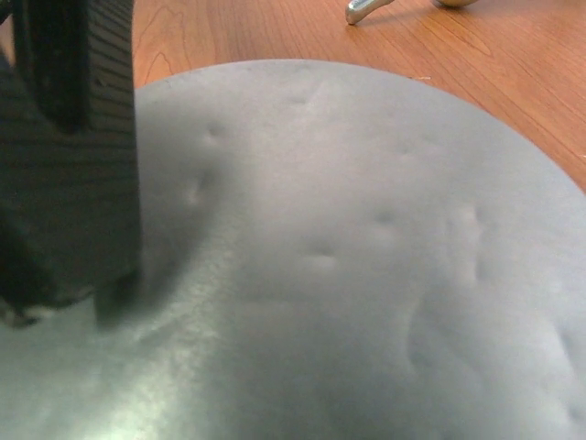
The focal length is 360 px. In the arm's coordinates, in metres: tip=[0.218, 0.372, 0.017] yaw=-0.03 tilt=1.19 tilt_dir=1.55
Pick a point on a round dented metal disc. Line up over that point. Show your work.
Round dented metal disc: at (364, 270)
Spot straight below the gripper: (297, 346)
Error right in the image ≈ 0.008 m
Error up in the image ≈ -0.015 m, ignoring height (the point only appears above the landing spot because of the viewpoint)
Image right, in the arm's axes = (cos(yaw), sin(yaw)) = (cos(-0.03), sin(-0.03)) = (1.000, -0.030)
Image up, in the arm's axes = (-sin(yaw), cos(yaw)) = (0.030, 1.000)
Move = error right × image right + error up × image up = 0.008 × (1.000, -0.030) + (-0.015) × (0.030, 1.000) = (0.008, -0.015) m
Goal = tip + move = (0.218, 0.372) + (0.008, -0.015) = (0.226, 0.357) m
Distance to move = √(0.008² + (-0.015)²) = 0.017 m
Lined up already (within 0.02 m)? 0.017 < 0.02, so yes
